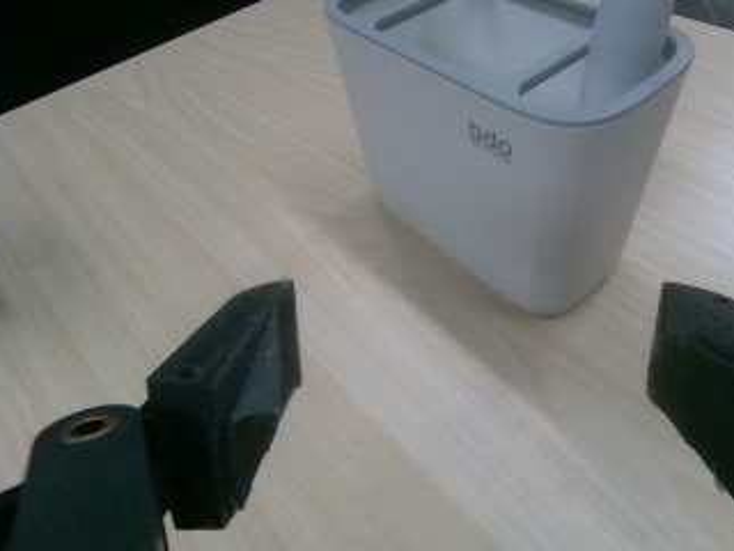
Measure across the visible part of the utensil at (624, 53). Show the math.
Real size ~ 2.4 cm
Edge pixels: (591, 47), (660, 61)
Size in pixels = sqrt((660 - 591)**2 + (61 - 47)**2) = 70 px
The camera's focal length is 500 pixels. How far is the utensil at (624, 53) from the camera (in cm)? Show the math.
Depth = focal length * real size / size in pixels = 500 * 2.4 / 70 = 17.1 cm
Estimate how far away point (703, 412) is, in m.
0.083
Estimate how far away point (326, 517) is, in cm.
19.2
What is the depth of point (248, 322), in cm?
7.9
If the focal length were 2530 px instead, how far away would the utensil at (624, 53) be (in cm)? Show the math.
Depth = focal length * real size / size in pixels = 2530 * 2.4 / 70 = 86.7 cm
